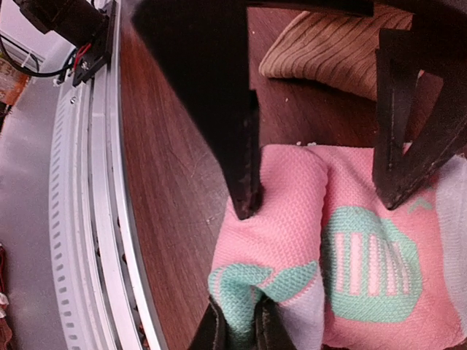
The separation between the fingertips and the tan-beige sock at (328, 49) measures 5 inches.
